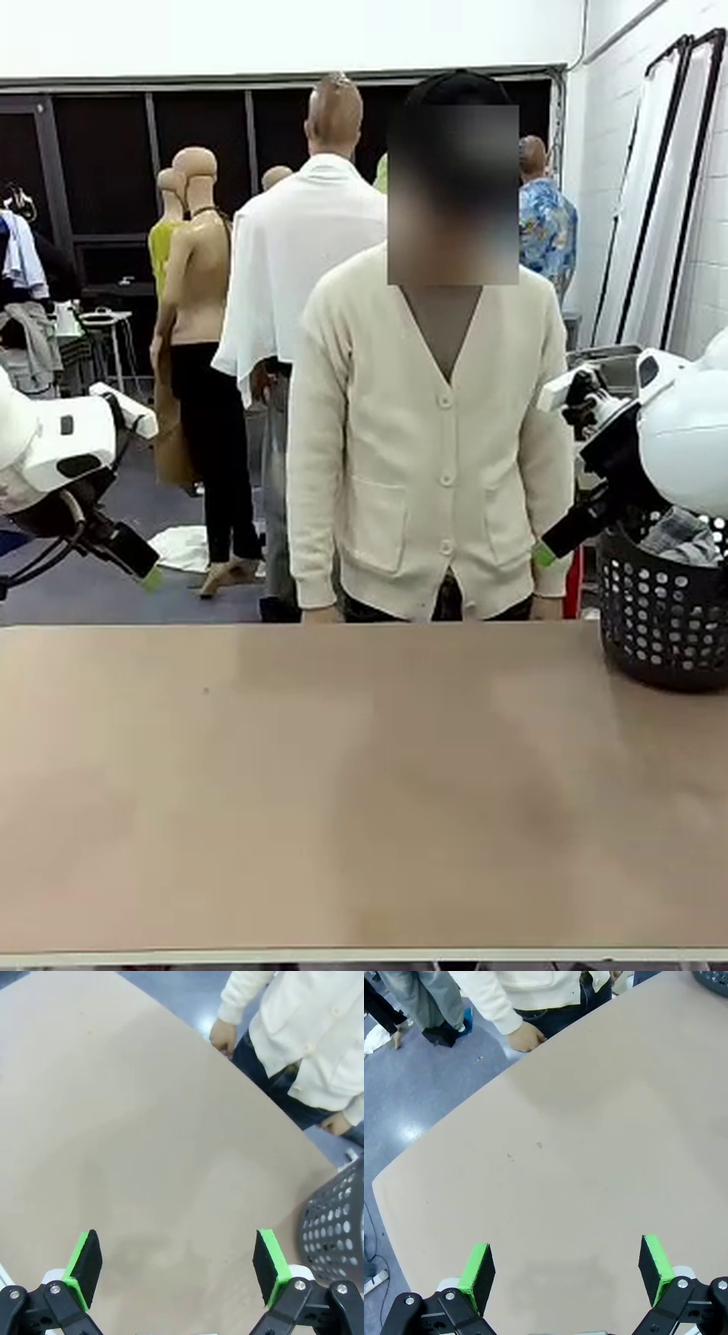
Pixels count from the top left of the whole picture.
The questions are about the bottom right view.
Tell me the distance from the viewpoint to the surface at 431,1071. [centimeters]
It's roughly 180.1 centimeters from the lens.
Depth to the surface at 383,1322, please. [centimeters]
About 128.5 centimeters.
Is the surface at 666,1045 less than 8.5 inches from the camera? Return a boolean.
False
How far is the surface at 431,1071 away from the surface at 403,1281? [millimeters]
Roughly 1421 millimeters in a straight line.
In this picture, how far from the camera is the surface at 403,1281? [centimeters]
I'd say 134.0 centimeters.
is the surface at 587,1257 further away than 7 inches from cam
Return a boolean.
True
